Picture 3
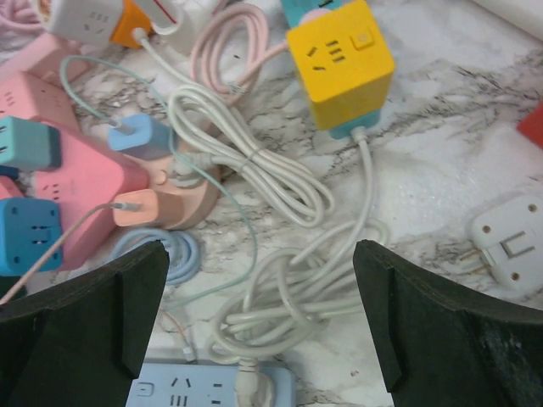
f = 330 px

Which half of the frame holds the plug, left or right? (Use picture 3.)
Left.
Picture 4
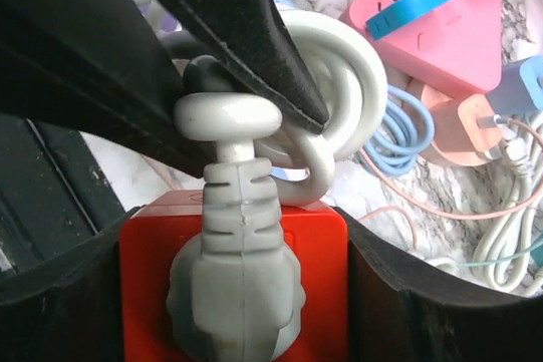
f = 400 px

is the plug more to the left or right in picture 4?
Right.
